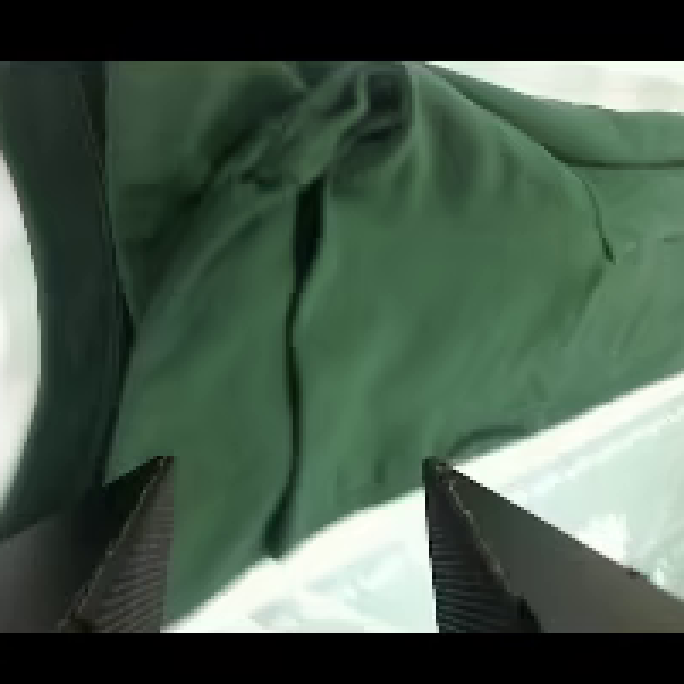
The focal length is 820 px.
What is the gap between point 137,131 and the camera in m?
0.209

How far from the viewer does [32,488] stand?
0.739ft

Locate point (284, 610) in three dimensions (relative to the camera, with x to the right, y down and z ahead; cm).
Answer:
(-2.4, 11.0, 33.2)

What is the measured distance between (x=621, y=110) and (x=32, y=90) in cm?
29.4

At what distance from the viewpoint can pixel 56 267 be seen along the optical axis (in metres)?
0.210

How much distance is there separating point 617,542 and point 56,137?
50.6 centimetres

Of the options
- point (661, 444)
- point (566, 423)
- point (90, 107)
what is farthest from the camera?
point (661, 444)

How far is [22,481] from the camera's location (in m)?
0.224

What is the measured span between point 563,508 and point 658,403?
0.114 meters

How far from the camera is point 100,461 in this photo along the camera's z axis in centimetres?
22.9

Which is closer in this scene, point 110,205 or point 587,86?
point 110,205

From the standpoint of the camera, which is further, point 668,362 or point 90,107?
point 668,362

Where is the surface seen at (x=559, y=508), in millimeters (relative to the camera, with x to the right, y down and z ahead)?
(131, 100, 495)

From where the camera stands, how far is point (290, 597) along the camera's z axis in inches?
13.08

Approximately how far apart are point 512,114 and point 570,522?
0.945 ft

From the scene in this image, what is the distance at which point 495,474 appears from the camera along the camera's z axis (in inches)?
16.69

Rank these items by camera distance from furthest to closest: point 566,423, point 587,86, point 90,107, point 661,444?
1. point 661,444
2. point 566,423
3. point 587,86
4. point 90,107

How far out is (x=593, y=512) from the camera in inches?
21.11

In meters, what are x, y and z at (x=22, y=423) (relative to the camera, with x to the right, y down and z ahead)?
(-0.087, 0.022, 0.220)

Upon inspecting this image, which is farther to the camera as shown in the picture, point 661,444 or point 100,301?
point 661,444

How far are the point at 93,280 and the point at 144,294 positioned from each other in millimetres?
14

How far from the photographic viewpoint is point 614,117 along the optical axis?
373 mm

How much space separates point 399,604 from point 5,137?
0.289 m
